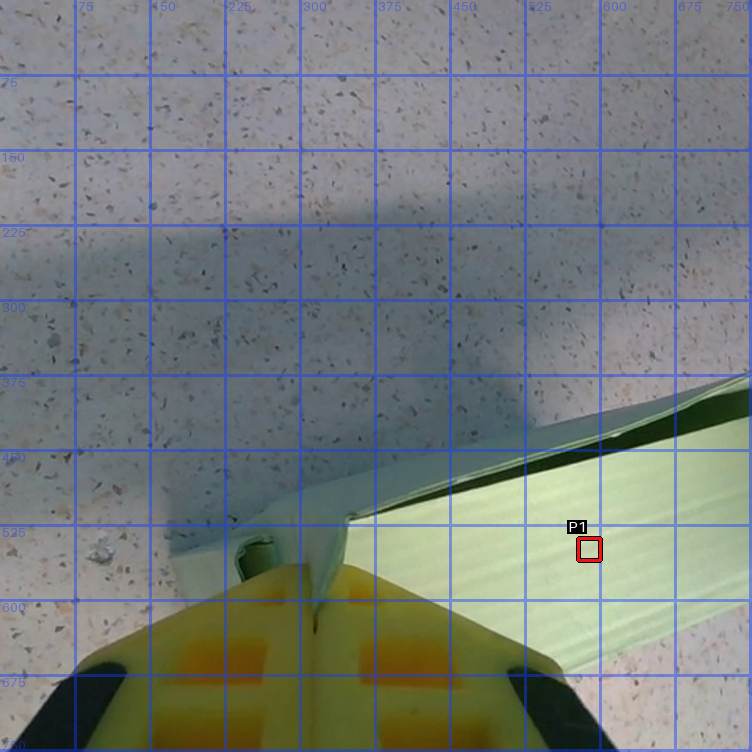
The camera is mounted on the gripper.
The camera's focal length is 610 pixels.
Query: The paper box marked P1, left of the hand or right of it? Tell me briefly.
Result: Should be right.
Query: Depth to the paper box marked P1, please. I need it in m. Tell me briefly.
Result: Somewhere near 0.127 m.
